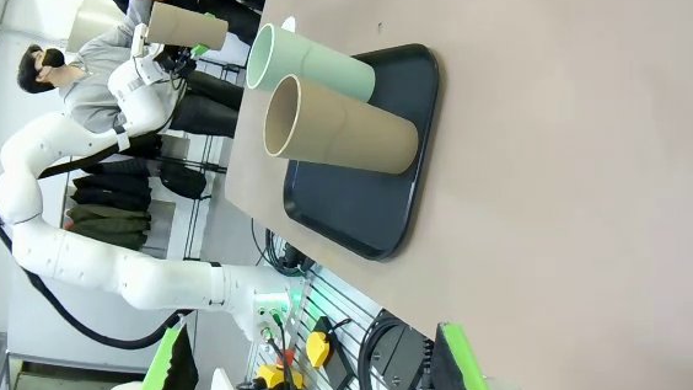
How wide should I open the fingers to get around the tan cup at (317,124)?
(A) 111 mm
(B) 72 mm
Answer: B
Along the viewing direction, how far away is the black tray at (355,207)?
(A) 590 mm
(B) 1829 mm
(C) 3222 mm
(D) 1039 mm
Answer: A
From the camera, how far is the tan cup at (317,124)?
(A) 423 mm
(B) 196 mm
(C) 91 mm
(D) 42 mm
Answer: A
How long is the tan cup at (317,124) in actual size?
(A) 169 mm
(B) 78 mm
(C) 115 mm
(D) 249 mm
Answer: A
